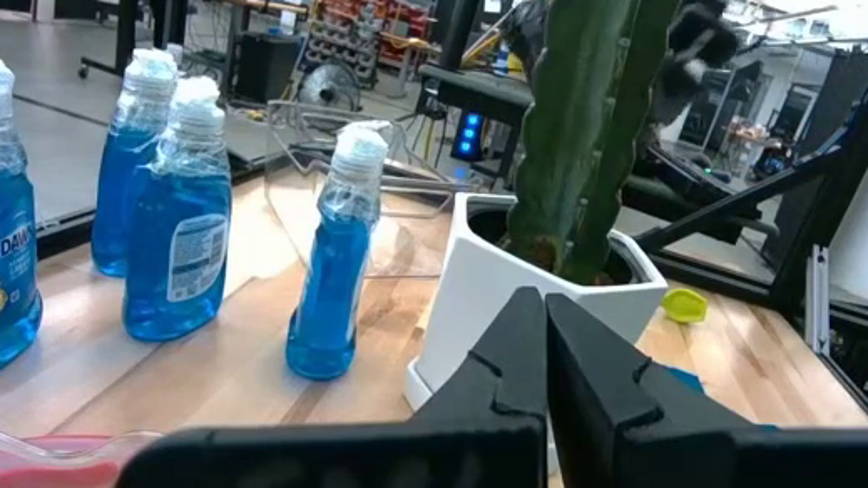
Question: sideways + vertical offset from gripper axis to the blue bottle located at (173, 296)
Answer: left: 22.5 centimetres; down: 11.1 centimetres

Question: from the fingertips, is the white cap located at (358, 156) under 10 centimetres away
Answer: no

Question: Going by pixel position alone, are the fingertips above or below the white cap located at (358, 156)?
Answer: below

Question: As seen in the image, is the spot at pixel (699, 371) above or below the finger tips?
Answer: below

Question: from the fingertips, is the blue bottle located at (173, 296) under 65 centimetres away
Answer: yes

